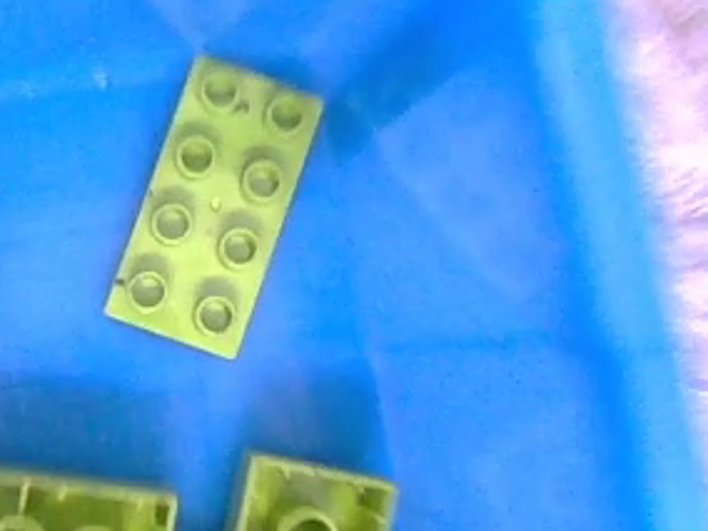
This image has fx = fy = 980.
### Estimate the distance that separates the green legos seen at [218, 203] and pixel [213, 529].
7.5 cm

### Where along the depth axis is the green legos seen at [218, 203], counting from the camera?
21.8 cm

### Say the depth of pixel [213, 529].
22.0 cm

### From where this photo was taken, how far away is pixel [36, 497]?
19.1 cm

